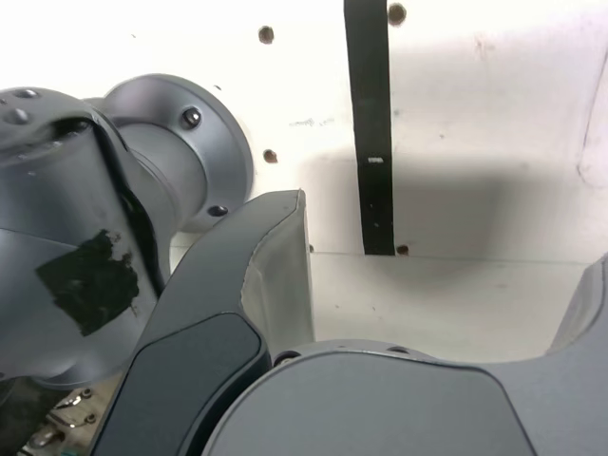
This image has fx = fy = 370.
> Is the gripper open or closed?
The gripper is open, with its fingers spread apart.
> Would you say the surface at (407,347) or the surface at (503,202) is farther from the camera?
the surface at (407,347)
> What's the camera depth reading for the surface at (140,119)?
205 millimetres
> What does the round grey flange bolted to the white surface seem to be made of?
Metal
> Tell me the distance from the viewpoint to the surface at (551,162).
189 millimetres
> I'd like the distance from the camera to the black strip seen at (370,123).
200 millimetres
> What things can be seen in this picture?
A grey robot gripper, a grey robot arm base, a white surface with holes, a black strip, and some metal parts in the corner
